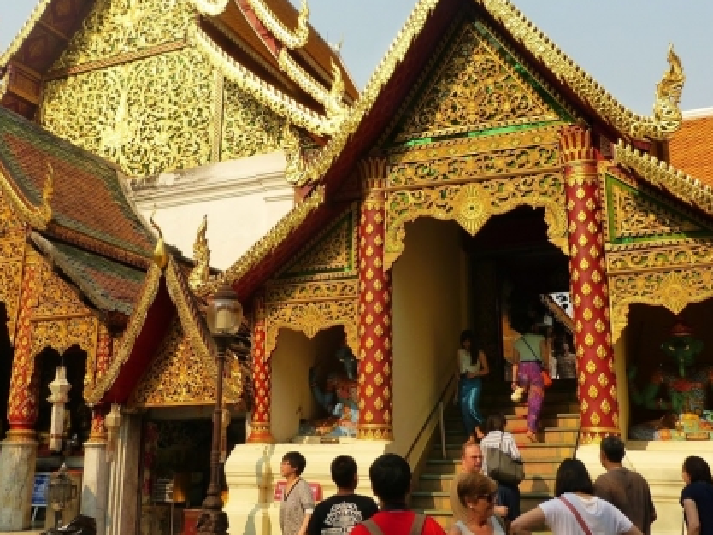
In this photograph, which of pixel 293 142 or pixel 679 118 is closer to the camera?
pixel 679 118

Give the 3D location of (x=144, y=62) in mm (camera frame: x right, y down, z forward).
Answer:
(-3041, -2944, 11687)

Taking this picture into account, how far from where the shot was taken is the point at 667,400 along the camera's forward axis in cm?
666

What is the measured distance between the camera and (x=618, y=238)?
20.4ft

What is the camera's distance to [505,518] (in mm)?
4613

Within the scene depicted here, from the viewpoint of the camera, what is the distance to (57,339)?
8697 mm

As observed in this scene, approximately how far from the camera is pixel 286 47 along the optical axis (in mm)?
11302

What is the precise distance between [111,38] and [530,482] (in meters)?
9.09

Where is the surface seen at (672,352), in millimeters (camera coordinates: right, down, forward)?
(2545, 687, 6631)

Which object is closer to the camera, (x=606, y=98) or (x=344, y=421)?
(x=606, y=98)

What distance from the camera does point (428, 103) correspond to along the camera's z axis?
7.03 m

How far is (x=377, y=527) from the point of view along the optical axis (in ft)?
7.99

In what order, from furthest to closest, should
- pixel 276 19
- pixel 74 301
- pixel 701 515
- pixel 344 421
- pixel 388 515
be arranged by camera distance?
pixel 276 19 → pixel 74 301 → pixel 344 421 → pixel 701 515 → pixel 388 515

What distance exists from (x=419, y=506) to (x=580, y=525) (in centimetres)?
383

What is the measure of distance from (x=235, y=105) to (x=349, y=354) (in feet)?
14.9

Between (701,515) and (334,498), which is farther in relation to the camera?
(701,515)

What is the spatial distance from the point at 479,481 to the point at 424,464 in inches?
189

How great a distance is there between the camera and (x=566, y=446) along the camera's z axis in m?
7.06

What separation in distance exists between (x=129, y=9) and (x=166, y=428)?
22.0 feet

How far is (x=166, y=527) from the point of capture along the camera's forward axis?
8628 millimetres

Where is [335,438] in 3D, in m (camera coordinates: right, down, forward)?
(-0.18, 1.48, 7.12)

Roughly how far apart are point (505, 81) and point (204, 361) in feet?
12.2

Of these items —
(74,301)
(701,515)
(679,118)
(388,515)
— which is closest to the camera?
(388,515)
